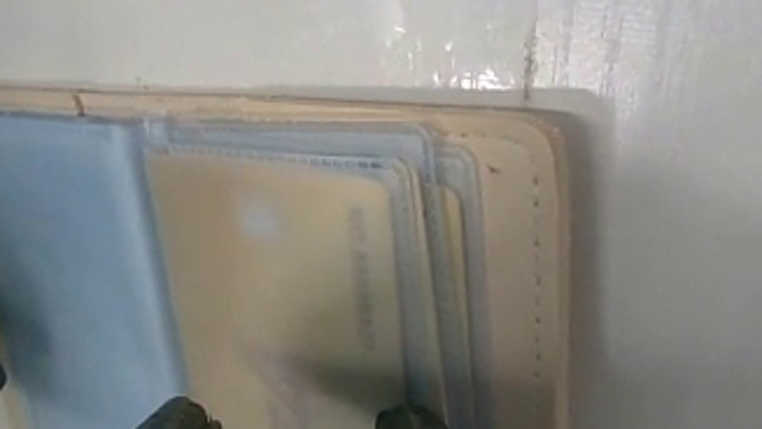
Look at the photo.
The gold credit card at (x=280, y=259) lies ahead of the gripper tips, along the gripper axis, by 24 mm.
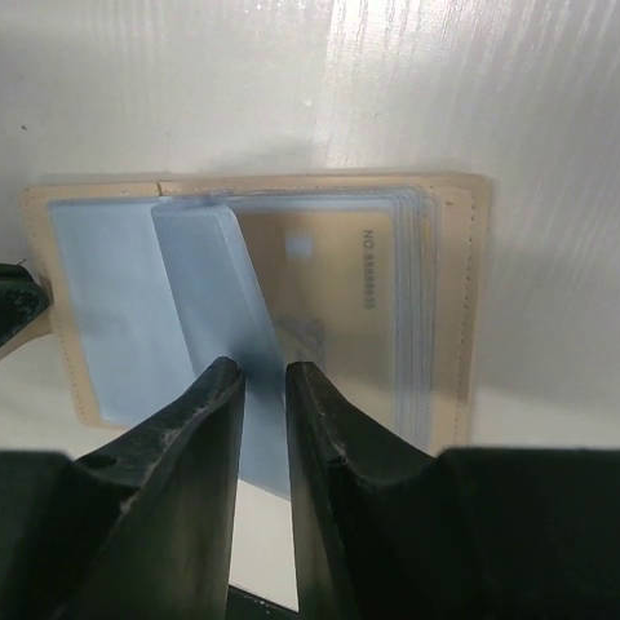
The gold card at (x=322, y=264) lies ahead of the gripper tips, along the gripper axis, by 39 mm.
